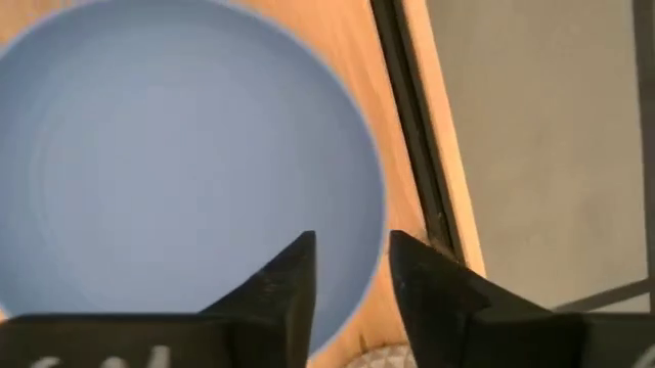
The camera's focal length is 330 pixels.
the light blue plate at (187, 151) vertical misalignment, end effector frame (centimeters): 0.8 up
L/R offset from the gripper to the light blue plate (centimeters): 8.9 left
approach-axis distance from the fingertips to the light blue plate (centimeters): 8.5
